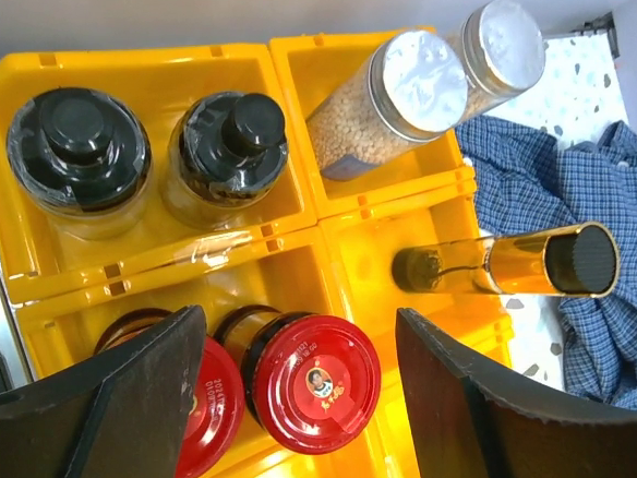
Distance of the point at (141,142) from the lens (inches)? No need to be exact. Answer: about 8 inches
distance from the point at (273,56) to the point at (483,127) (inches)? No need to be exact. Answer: about 10 inches
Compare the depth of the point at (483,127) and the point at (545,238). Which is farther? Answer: the point at (483,127)
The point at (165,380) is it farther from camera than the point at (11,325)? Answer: no
